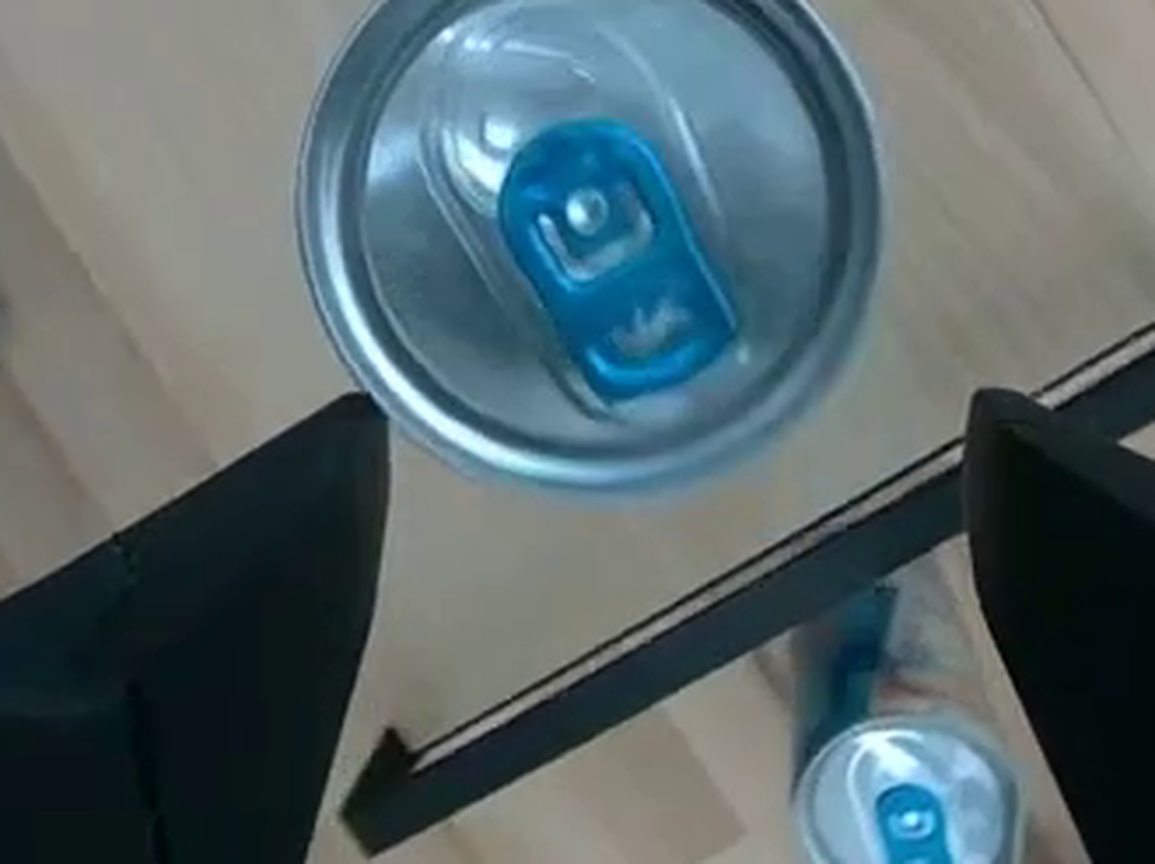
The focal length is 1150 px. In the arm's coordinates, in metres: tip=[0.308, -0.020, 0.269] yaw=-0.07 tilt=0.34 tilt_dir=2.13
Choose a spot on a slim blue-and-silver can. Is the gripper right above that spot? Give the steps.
Slim blue-and-silver can: pixel (596, 194)
Going straight down, the gripper lands at: (773, 307)
Offset right in the picture ≈ -0.035 m
Offset up in the picture ≈ 0.023 m
Picture right, in the arm's axes = (cos(yaw), sin(yaw)) = (cos(-0.07), sin(-0.07)) = (0.998, -0.070)
Picture up, in the arm's axes = (-sin(yaw), cos(yaw)) = (0.070, 0.998)
Move = offset right × picture right + offset up × picture up = -0.035 × (0.998, -0.070) + 0.023 × (0.070, 0.998) = (-0.033, 0.025) m
Goal = tip + move = (0.308, -0.020) + (-0.033, 0.025) = (0.275, 0.005) m
Length of the move = √((-0.033)² + 0.025²) = 0.041 m
Lined up (within 0.02 m)? 0.041 ≥ 0.02, so no
